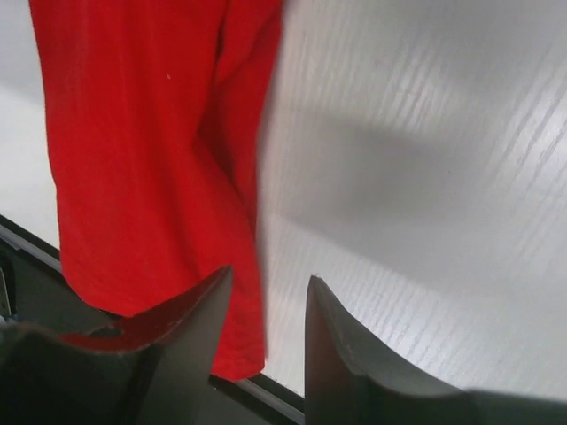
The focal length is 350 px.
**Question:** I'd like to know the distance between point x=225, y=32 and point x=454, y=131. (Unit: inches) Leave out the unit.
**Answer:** 4.4

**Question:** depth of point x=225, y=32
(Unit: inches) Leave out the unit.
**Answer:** 6.2

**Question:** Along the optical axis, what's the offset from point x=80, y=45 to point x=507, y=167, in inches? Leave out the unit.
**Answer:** -1.7

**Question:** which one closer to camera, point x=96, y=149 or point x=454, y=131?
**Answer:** point x=454, y=131

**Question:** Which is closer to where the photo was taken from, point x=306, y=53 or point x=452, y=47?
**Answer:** point x=452, y=47

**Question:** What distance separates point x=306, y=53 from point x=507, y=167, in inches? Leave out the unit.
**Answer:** 4.0

